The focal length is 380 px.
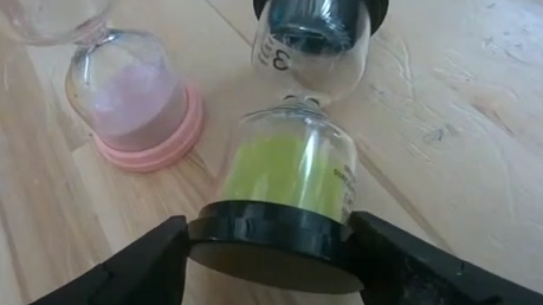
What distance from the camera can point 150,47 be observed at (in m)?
0.13

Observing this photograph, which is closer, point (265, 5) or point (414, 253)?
point (414, 253)

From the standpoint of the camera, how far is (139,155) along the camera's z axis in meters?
0.14

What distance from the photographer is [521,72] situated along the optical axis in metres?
0.14

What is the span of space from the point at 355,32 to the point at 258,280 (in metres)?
0.08

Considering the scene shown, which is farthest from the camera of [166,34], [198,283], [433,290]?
[166,34]

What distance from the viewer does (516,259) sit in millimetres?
113

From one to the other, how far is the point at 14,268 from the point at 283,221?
0.351ft

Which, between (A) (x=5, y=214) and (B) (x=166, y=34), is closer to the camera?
(A) (x=5, y=214)

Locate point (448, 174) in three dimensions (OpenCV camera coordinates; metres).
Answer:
(0.056, 0.007, 0.127)

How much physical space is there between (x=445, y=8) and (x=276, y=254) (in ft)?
0.43

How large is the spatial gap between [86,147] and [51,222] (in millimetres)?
33

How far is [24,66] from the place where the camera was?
179mm

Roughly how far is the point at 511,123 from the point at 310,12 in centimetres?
7.7

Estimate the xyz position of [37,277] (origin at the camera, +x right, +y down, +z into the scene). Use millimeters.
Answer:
(-82, 44, 125)

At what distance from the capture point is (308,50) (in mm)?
116

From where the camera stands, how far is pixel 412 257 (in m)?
0.08

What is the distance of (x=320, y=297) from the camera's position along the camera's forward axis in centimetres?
11.3

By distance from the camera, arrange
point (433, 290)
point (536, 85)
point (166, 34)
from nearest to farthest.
1. point (433, 290)
2. point (536, 85)
3. point (166, 34)

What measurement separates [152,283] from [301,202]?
0.124 feet

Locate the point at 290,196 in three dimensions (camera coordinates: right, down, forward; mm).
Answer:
(4, 10, 90)

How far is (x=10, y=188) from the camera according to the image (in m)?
0.14

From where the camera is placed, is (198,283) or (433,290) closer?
(433,290)
